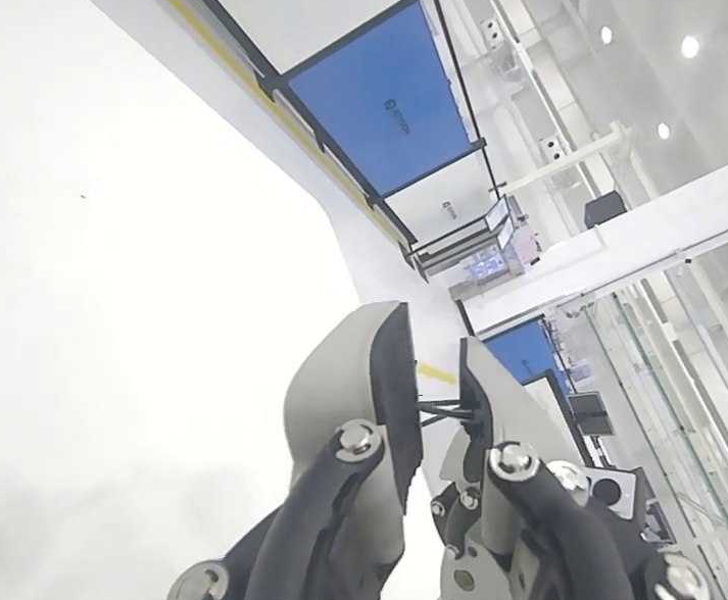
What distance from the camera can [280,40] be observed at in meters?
2.36

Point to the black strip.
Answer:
[444, 406]

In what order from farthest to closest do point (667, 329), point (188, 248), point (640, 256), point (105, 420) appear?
1. point (667, 329)
2. point (640, 256)
3. point (188, 248)
4. point (105, 420)

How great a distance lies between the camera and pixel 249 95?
7.926 ft

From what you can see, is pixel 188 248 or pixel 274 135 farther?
pixel 274 135

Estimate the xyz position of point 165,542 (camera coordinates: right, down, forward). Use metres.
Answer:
(-0.105, 0.131, 0.256)

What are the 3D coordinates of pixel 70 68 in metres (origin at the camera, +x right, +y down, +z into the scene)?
(-0.202, -0.161, 0.378)

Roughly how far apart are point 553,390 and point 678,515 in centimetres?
515.5

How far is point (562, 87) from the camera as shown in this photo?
5701 millimetres

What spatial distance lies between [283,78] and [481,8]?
4.54 meters

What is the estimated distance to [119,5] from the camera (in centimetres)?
175.1

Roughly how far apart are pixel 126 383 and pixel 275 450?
0.13 metres

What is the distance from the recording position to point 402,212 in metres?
3.77

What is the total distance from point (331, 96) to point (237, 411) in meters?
2.62

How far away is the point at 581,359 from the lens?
5140 millimetres

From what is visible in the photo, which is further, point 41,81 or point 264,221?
point 264,221

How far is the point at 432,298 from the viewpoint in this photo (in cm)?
419.3

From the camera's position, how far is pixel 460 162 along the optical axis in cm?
336.9
